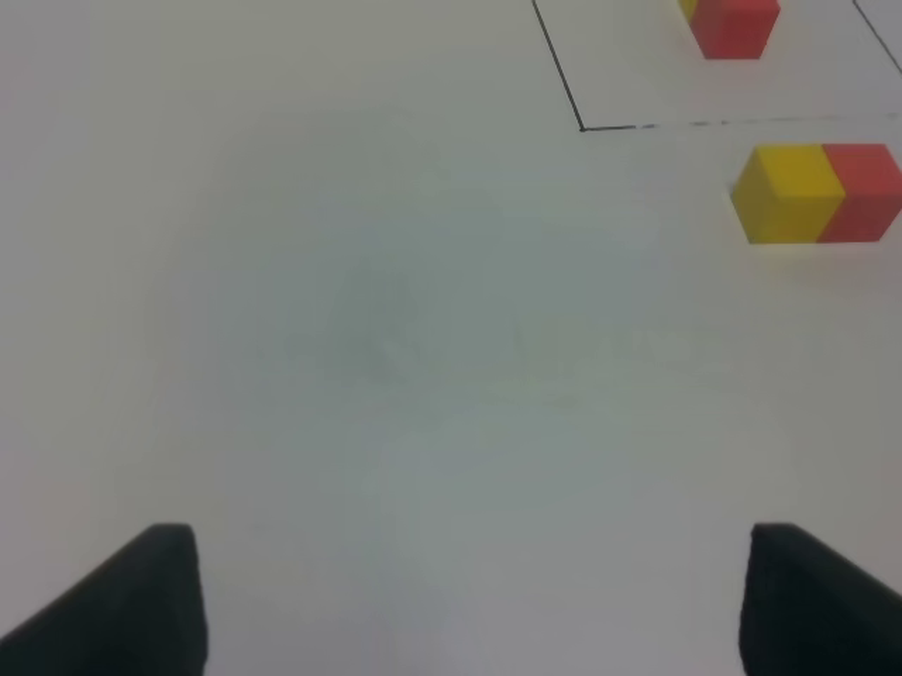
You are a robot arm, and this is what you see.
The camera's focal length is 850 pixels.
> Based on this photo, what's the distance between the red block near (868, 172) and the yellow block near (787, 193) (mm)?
Approximately 51mm
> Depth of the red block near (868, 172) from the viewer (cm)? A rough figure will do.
Approximately 47cm
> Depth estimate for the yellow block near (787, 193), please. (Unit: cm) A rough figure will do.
Approximately 46cm
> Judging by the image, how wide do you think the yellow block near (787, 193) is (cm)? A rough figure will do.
Approximately 6cm
